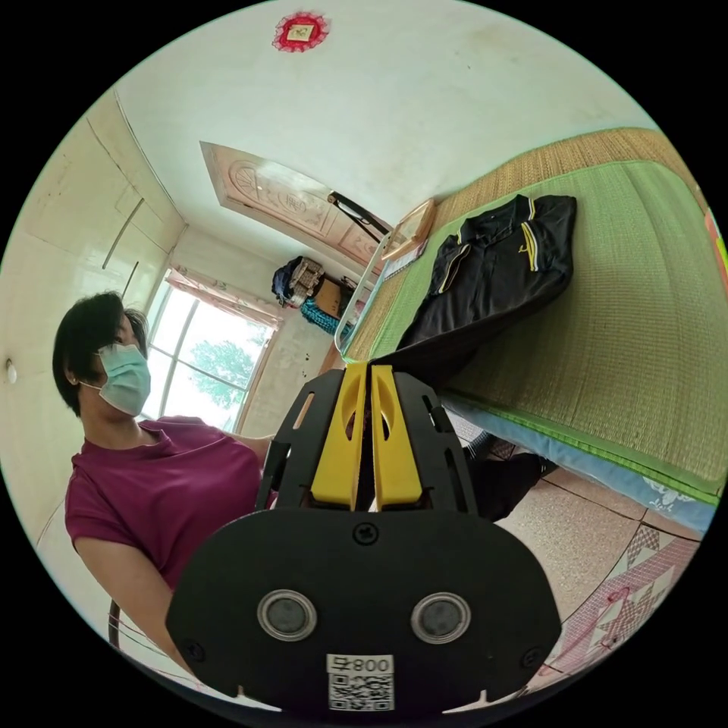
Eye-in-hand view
shirt pixel = (493,280)
the spot at pixel (303,312) to the spot at pixel (323,252) dist (m) = 1.13
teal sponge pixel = teal sponge not visible
the spot at pixel (269,332) range from camera (m) = 3.33
